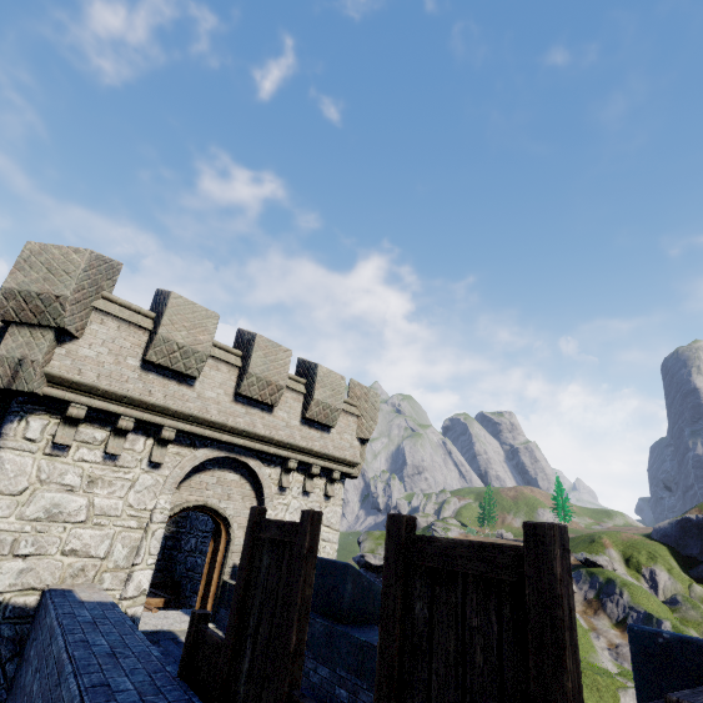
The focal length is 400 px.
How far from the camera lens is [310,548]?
3.16 m

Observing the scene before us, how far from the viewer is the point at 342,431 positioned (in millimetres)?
14113

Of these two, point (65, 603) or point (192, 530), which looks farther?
point (192, 530)

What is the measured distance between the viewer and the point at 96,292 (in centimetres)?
904

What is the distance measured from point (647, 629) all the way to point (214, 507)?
9779 millimetres

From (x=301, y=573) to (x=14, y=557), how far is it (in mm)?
7753

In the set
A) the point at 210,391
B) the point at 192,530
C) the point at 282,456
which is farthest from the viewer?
the point at 192,530

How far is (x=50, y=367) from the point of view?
8.17 meters

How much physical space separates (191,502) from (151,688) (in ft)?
23.3

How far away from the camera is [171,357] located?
970 centimetres

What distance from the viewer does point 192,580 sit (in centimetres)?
1528

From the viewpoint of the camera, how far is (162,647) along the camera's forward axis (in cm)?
810

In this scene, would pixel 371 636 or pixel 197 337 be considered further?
pixel 197 337

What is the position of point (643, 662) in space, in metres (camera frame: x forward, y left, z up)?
(3.78, -2.85, -3.05)

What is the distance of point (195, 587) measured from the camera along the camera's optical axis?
15.0 metres

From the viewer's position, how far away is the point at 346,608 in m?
7.15

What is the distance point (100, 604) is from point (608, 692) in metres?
34.8

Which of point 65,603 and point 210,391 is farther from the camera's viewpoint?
point 210,391

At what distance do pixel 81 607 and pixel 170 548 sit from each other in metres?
11.9

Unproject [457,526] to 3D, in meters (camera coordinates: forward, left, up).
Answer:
(72.80, -19.60, -32.56)

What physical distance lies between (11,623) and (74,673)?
5.18 metres

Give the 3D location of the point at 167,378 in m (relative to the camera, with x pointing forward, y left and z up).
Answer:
(9.89, 4.53, -0.71)

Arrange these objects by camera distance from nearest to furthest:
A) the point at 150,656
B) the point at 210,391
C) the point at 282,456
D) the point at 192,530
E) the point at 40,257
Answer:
the point at 150,656 → the point at 40,257 → the point at 210,391 → the point at 282,456 → the point at 192,530
